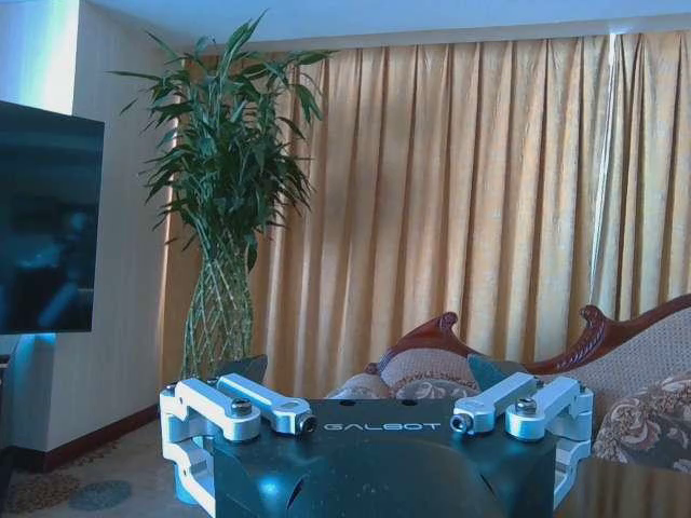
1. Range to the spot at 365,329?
250 cm.
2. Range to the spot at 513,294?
228 cm.
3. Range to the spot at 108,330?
234 cm.
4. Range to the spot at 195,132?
184 cm.
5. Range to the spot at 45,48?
205 cm.
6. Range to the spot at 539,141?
226 cm.
